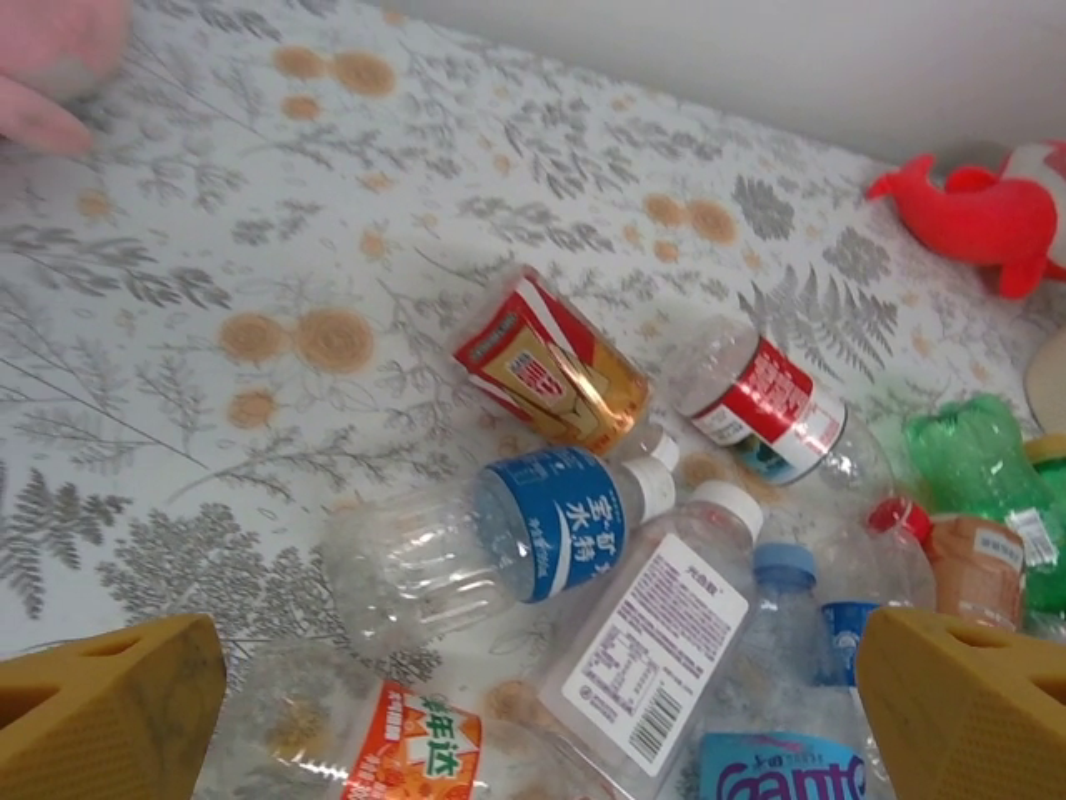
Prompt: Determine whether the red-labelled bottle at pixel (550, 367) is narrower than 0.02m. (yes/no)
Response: no

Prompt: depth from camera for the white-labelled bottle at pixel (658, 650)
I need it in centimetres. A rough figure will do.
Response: about 29cm

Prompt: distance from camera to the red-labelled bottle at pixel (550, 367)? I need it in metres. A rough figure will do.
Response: about 0.31m

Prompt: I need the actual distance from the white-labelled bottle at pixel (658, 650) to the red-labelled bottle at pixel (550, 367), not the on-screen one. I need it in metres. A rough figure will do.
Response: about 0.14m

